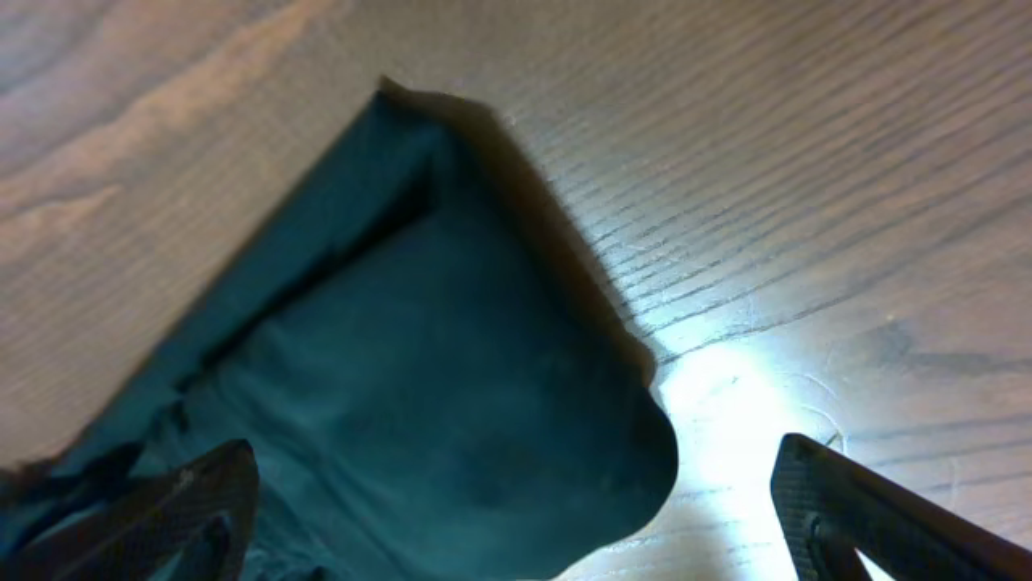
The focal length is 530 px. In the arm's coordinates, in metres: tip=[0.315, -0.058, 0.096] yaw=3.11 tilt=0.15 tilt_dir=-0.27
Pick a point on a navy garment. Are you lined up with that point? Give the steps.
Navy garment: at (384, 349)
Going straight down, the gripper lands at: (552, 280)
Gap right in the picture ~ -0.061 m
Gap up in the picture ~ -0.027 m
Picture right, in the arm's axes = (cos(yaw), sin(yaw)) = (cos(3.11), sin(3.11)) = (-1.000, 0.032)
Picture up, in the arm's axes = (-sin(yaw), cos(yaw)) = (-0.032, -1.000)
Move = gap right * picture right + gap up * picture up = -0.061 * (-1.000, 0.032) + (-0.027) * (-0.032, -1.000) = (0.062, 0.025) m
Target = tip + move = (0.315, -0.058) + (0.062, 0.025) = (0.377, -0.033) m
Length of the move = sqrt(0.062**2 + 0.025**2) = 0.067 m
Lined up (within 0.02 m)? 0.067 >= 0.02, so no
